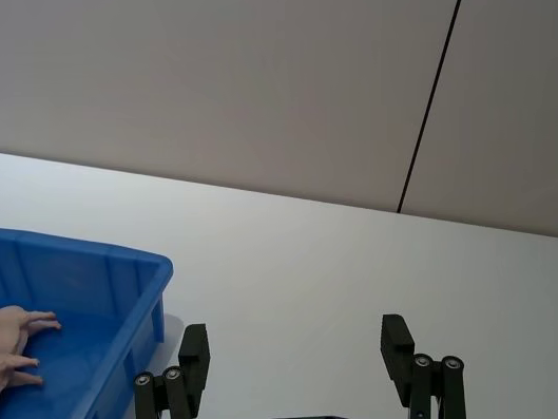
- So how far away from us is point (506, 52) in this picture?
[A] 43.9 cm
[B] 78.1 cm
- [A] 43.9 cm
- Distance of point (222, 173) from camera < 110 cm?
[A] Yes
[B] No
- [A] Yes
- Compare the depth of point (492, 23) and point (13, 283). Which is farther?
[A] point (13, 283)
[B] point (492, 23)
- [B] point (492, 23)
